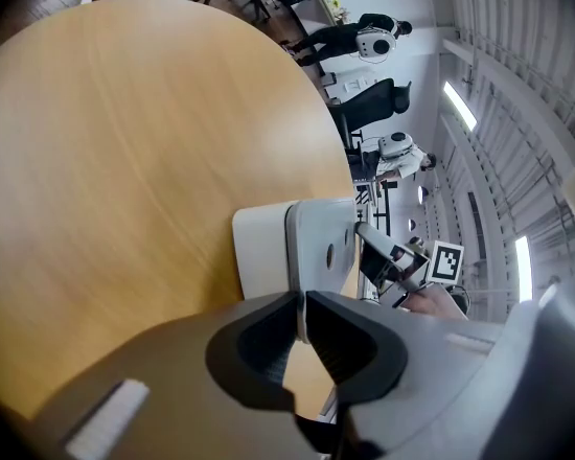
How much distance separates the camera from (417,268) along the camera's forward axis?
0.20 meters

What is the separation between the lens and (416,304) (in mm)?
207

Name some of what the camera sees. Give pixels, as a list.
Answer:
- box [257, 254]

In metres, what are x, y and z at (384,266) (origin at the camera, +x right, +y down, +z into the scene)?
(0.169, 0.065, 0.249)

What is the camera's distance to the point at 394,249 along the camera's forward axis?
0.22 meters

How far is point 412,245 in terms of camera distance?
22.5cm

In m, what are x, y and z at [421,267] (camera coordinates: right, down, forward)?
(0.199, 0.058, 0.190)

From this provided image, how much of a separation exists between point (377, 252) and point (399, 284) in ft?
0.21

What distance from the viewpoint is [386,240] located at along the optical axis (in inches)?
8.69

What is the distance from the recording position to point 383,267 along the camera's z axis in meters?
0.25

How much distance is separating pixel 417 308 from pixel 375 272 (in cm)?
9.8

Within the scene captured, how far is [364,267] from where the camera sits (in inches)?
10.67

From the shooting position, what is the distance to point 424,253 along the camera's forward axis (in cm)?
20.0
